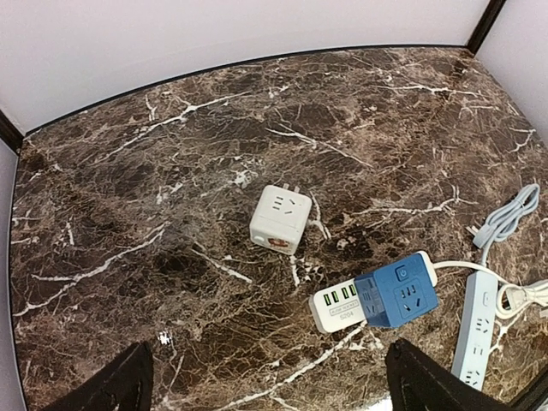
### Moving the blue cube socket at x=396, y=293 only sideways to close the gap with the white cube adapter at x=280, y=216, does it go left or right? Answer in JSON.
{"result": "left"}

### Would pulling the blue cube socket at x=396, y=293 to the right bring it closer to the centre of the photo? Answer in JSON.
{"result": "no"}

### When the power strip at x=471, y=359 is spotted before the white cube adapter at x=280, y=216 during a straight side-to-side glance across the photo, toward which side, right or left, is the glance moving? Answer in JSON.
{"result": "left"}

